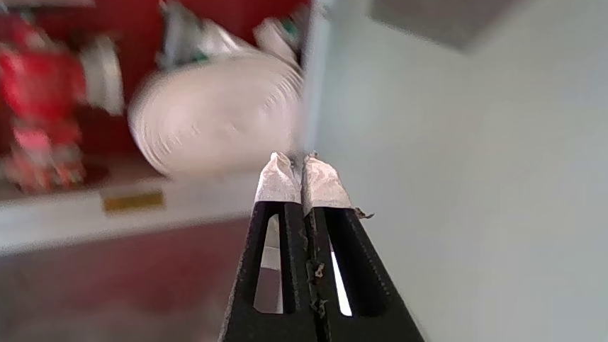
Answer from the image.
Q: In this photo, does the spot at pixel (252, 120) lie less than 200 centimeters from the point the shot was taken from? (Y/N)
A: Y
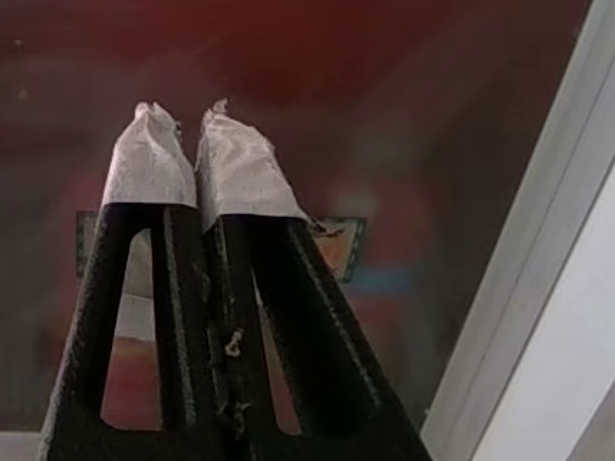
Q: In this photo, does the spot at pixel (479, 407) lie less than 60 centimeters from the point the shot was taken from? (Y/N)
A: N
